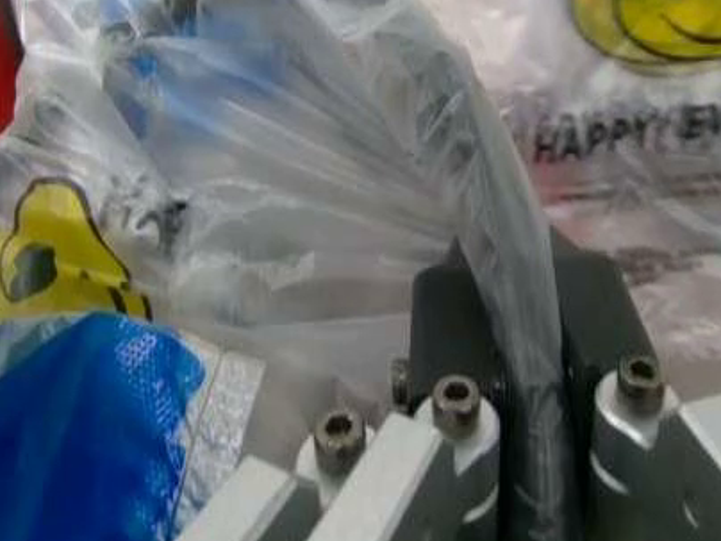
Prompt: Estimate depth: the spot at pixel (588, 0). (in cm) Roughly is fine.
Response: The camera is 31 cm from the spot at pixel (588, 0).

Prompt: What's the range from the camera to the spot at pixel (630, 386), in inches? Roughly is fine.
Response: Maybe 3 in.

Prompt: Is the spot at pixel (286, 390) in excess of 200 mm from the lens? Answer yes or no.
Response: no

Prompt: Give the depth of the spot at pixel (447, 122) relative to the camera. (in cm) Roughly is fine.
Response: Looks like 11 cm.

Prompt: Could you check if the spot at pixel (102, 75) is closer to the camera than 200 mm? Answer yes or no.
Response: yes

